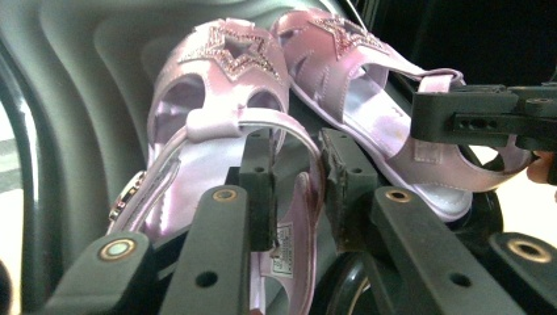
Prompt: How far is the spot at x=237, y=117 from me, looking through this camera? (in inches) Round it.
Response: 4 inches

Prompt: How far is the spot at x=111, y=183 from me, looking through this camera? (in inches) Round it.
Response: 5 inches

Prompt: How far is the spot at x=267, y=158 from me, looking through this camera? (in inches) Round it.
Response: 3 inches

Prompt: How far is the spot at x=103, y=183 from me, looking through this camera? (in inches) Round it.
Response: 5 inches

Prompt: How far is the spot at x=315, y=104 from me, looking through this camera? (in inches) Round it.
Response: 7 inches

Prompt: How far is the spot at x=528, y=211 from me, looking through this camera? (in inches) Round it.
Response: 14 inches

